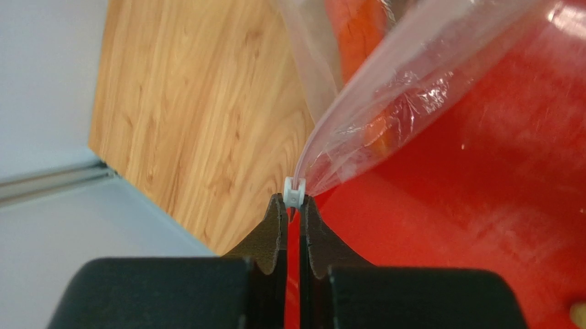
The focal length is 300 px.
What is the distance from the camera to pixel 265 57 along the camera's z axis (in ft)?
1.05

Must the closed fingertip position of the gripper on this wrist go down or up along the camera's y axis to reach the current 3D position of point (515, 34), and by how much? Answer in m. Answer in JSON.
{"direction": "up", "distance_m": 0.119}

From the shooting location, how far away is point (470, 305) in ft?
0.10

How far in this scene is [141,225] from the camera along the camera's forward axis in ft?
1.57

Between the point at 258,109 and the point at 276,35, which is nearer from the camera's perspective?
the point at 276,35

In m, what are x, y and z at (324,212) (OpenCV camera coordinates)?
(0.030, 0.050, 0.327)

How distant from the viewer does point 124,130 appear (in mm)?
451

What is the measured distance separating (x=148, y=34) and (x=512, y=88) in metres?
0.41

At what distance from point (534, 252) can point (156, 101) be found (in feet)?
1.49

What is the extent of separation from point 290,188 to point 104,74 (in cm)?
44.7

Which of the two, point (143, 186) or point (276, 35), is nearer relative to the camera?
point (276, 35)

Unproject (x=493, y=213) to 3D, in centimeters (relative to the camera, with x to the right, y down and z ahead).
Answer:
(17.0, 4.0, 25.6)

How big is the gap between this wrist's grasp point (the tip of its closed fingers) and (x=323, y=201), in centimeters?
17.6

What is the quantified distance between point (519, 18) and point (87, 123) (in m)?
0.57

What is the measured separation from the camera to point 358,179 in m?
0.30

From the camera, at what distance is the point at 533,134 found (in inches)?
9.10

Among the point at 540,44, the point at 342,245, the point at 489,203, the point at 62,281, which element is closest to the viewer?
the point at 342,245

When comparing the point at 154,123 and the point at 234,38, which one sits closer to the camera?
the point at 234,38

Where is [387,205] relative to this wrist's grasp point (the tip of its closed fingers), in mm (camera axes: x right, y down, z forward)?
(90, 19, 145)

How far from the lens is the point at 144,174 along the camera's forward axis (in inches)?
17.80

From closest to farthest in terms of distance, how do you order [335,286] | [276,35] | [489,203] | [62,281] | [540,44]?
[335,286] < [540,44] < [489,203] < [276,35] < [62,281]

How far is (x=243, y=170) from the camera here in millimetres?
367

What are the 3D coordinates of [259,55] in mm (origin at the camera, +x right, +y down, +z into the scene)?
(-41, -122, 323)

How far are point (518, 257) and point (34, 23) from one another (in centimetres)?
58.0

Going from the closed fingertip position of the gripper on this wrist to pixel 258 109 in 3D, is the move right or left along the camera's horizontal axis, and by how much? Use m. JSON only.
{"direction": "left", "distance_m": 0.043}

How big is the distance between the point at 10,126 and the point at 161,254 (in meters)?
0.27

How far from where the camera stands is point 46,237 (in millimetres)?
416
